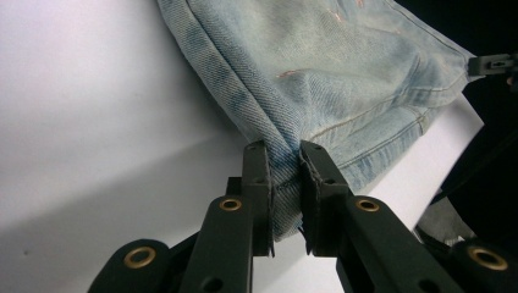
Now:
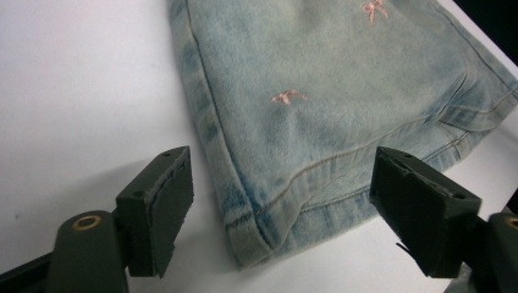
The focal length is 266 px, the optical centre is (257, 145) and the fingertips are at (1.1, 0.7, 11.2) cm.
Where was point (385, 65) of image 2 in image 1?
[355, 58]
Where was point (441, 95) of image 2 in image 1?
[405, 77]
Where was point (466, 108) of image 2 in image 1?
[421, 88]
